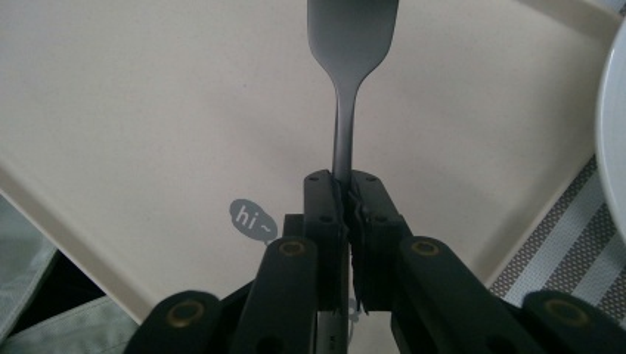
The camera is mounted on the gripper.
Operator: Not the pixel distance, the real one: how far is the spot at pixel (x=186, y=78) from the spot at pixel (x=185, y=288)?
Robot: 0.128 m
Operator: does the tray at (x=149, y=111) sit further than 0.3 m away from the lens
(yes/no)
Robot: No
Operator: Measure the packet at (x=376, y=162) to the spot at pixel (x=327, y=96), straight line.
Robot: Not in the image
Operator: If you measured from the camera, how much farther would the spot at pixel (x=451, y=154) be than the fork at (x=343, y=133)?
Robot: 0.070 m
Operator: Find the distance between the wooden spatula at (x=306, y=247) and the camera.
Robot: Can't see any wooden spatula
